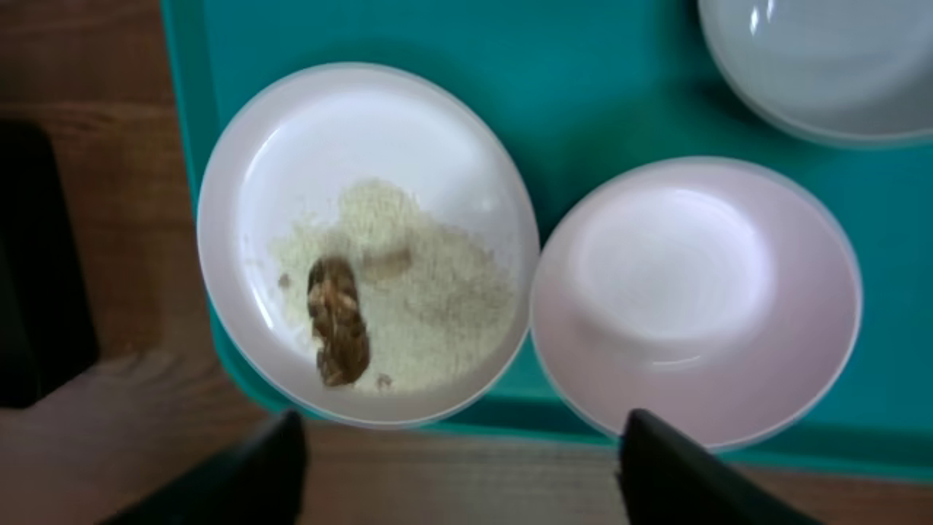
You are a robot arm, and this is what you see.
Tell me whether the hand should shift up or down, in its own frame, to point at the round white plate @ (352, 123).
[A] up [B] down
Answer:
A
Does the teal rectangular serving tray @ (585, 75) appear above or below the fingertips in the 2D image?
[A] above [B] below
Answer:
A
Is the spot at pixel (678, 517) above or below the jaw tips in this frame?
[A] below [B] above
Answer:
A
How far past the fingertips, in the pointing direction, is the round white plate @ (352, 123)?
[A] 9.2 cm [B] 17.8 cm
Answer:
B
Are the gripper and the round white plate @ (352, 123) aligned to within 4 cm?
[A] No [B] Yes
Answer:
A
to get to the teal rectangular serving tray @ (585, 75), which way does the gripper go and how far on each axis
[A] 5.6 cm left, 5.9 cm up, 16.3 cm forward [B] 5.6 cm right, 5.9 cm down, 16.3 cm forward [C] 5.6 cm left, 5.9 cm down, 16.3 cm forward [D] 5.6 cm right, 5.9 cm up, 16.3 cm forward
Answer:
D
